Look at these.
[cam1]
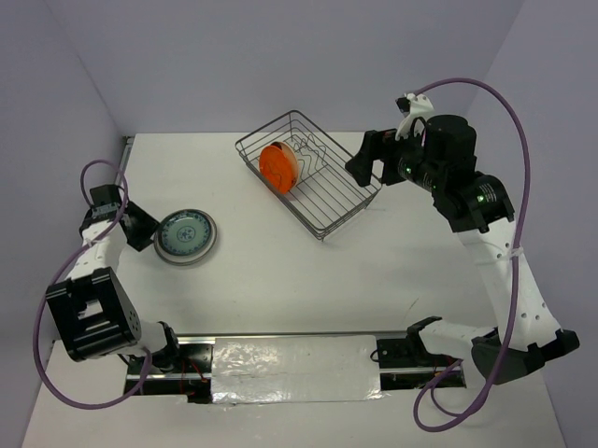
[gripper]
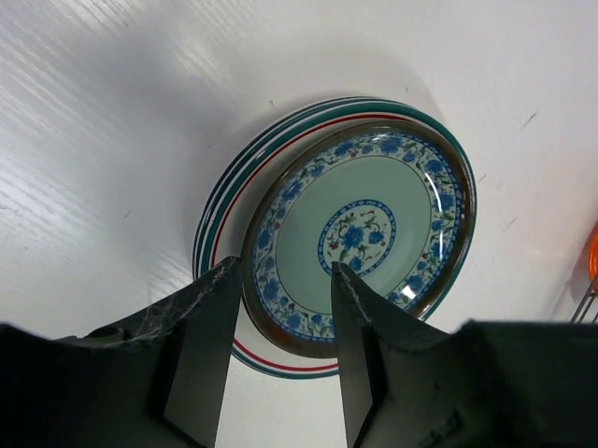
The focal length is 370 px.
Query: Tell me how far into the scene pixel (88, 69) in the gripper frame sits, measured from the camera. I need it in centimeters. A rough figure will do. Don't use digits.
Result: fifteen centimetres
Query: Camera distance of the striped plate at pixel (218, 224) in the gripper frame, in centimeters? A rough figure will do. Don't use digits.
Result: eighteen centimetres
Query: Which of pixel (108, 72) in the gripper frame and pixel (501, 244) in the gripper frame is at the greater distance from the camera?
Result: pixel (501, 244) in the gripper frame
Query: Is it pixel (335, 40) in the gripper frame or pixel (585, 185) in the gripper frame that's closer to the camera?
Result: pixel (335, 40) in the gripper frame
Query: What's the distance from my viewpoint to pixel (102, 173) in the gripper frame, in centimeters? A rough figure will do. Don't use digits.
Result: seventeen centimetres
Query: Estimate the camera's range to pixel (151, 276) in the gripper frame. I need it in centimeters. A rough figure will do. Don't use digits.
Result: twenty centimetres
